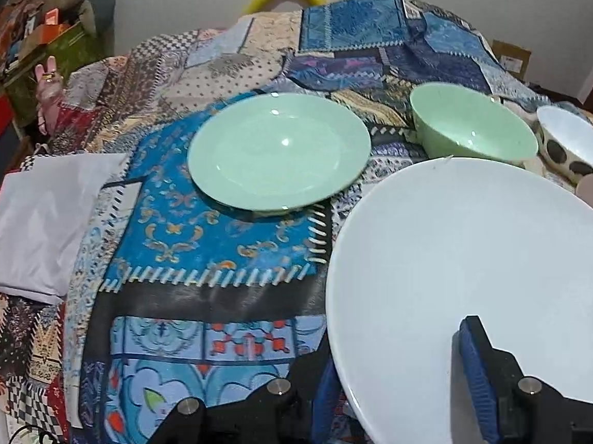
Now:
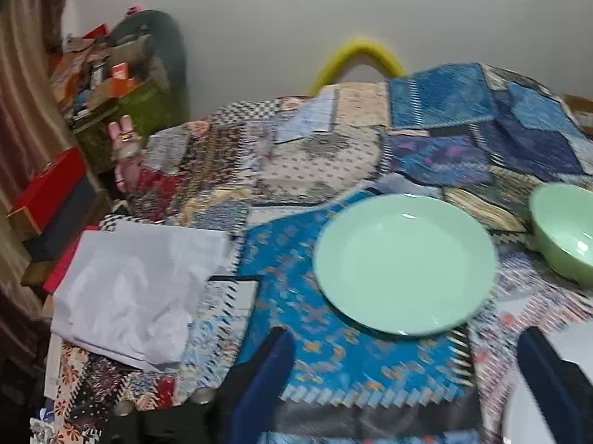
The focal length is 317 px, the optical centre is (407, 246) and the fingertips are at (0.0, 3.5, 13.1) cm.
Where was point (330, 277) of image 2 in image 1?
[198, 163]
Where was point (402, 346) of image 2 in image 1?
[260, 225]
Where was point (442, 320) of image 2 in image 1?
[301, 198]
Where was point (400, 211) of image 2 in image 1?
[276, 105]
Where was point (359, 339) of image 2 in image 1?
[219, 220]
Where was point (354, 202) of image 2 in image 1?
[237, 101]
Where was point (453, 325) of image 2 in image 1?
[312, 203]
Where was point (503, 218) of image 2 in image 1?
[386, 113]
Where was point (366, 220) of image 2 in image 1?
[243, 114]
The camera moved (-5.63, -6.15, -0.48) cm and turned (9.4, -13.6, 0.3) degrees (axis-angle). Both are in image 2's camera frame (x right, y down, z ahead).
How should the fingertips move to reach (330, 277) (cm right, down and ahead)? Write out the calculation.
Match in image 1: (198, 163)
Lens distortion: too large to triangulate
Estimated depth ≈ 29.7 cm
Right of the camera ≈ -7.4 cm
Down from the camera ≈ 2.9 cm
Offset = (right, down, depth) − fingertips = (-7.4, 2.9, 29.7) − (0.0, 3.5, 13.1) = (-7.4, -0.6, 16.6) cm
Between the fingers? no
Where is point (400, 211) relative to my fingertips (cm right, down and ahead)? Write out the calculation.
Match in image 1: (276, 105)
Lens distortion: too large to triangulate
Estimated depth ≈ 37.3 cm
Right of the camera = (x − centre x) × depth ÷ focal length = (400 − 407) × 37.3 ÷ 317 = -0.8 cm
Down from the camera = (y − centre y) × depth ÷ focal length = (211 − 246) × 37.3 ÷ 317 = -4.1 cm
Offset = (right, down, depth) − fingertips = (-0.8, -4.1, 37.3) − (0.0, 3.5, 13.1) = (-0.8, -7.6, 24.2) cm
Between the fingers? no
